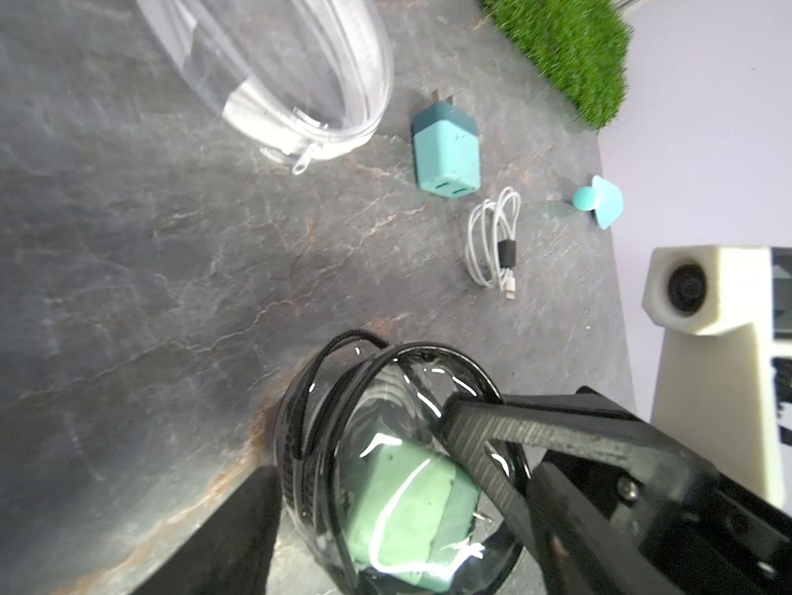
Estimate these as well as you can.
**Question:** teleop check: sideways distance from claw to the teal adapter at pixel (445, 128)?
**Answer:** Right: 0.03 metres.

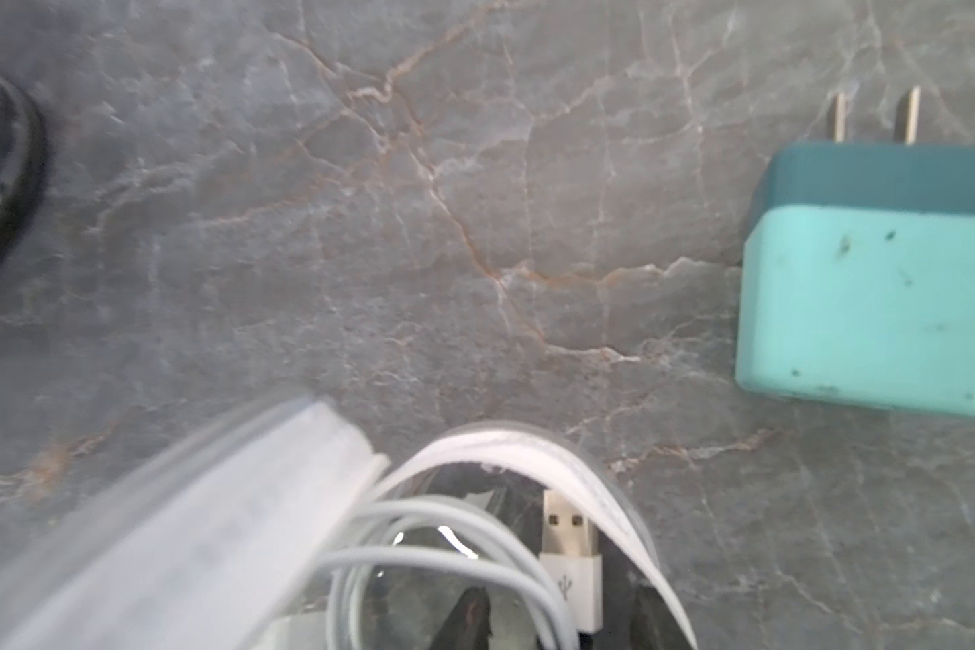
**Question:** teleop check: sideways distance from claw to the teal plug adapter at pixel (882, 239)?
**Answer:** Right: 0.06 metres.

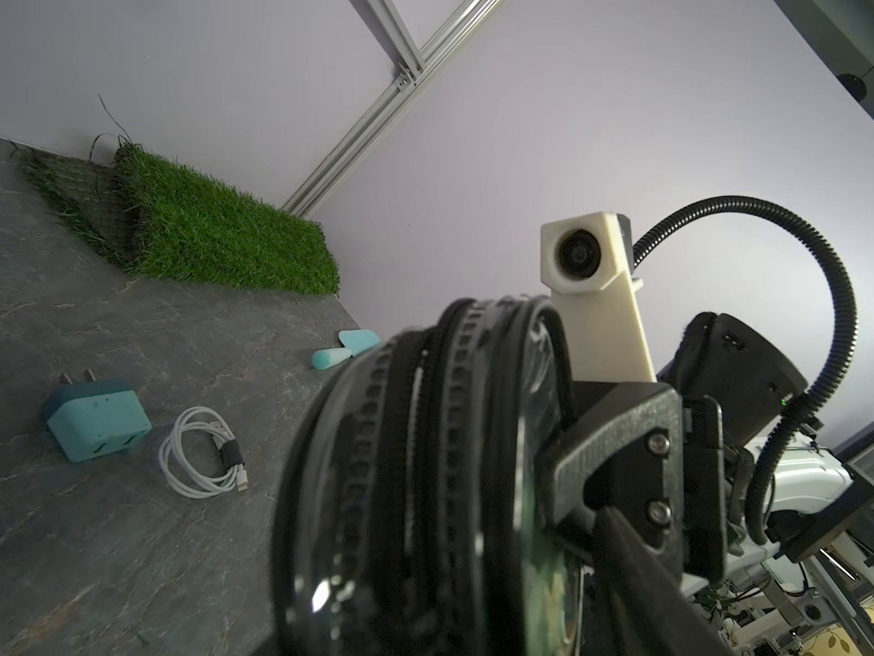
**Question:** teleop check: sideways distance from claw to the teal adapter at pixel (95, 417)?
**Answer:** Left: 0.27 metres.

